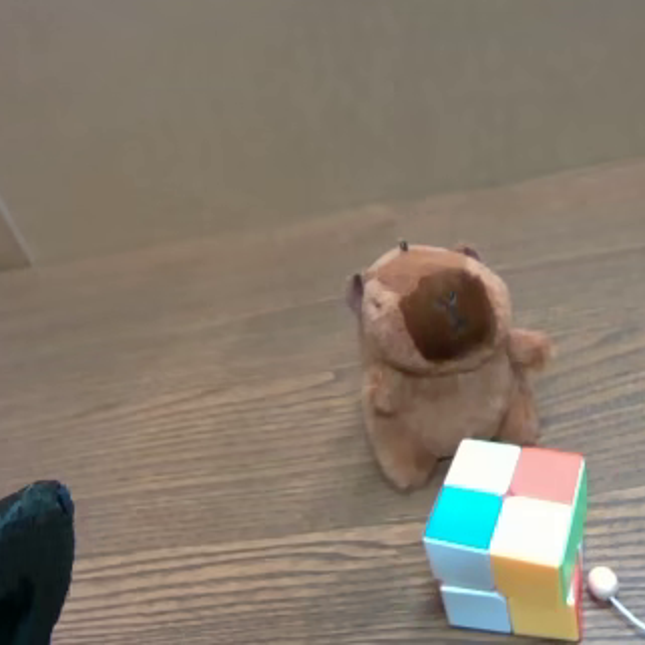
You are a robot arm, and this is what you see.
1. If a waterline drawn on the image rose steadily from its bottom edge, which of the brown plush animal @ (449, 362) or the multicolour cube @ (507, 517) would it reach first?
The multicolour cube
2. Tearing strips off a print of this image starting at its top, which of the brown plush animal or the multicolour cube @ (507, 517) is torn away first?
The brown plush animal
